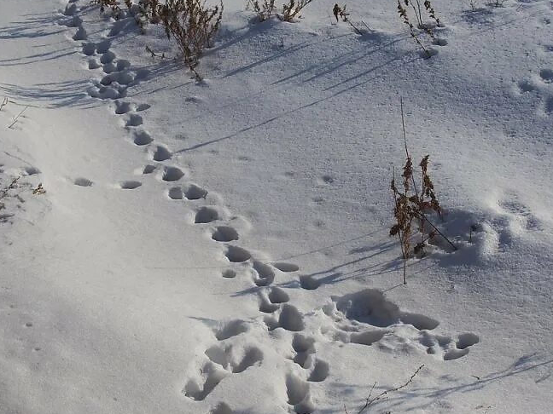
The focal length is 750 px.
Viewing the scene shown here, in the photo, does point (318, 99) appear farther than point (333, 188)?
Yes

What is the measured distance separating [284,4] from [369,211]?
2.90 meters

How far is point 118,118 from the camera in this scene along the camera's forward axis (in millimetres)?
5274

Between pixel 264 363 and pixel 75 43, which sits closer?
pixel 264 363

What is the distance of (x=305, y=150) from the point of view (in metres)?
4.90

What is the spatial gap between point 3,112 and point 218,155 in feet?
4.85

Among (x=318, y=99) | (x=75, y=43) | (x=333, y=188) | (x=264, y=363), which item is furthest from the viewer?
(x=75, y=43)

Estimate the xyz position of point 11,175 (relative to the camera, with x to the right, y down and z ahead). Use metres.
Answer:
(-1.49, -0.18, 4.15)

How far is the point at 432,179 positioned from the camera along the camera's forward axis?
447 centimetres

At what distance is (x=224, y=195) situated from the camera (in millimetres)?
4476

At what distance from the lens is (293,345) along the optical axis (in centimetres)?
333

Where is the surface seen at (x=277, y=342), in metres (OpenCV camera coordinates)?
(0.01, 0.61, 3.31)

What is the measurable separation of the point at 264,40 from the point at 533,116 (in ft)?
7.36

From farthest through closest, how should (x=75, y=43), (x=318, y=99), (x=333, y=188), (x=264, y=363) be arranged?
(x=75, y=43) > (x=318, y=99) > (x=333, y=188) > (x=264, y=363)

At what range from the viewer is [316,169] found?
4.71 m

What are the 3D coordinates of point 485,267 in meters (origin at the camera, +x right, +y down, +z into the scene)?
(1.04, 0.31, 3.78)

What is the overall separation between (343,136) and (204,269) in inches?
63.8

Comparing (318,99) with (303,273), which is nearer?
(303,273)

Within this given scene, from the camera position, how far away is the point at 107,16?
678 centimetres

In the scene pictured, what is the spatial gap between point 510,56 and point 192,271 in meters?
3.04

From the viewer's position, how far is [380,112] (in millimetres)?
5185

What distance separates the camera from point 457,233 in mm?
4049

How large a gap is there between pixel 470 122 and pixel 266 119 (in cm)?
137
